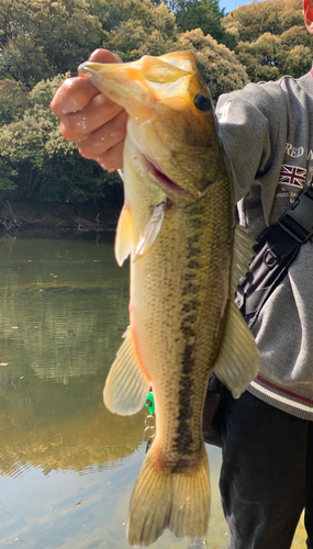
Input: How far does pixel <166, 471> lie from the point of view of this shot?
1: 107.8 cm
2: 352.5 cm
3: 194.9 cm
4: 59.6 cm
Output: 4
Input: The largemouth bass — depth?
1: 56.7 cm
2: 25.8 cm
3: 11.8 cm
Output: 1
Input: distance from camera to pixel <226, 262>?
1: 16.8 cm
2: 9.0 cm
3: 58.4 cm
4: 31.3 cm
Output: 3
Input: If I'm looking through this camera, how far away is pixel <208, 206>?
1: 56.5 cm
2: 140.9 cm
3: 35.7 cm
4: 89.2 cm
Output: 1
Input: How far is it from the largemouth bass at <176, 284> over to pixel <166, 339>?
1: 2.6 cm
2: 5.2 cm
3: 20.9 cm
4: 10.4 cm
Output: 2
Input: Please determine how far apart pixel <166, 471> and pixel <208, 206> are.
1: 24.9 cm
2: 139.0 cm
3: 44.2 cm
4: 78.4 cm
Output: 1
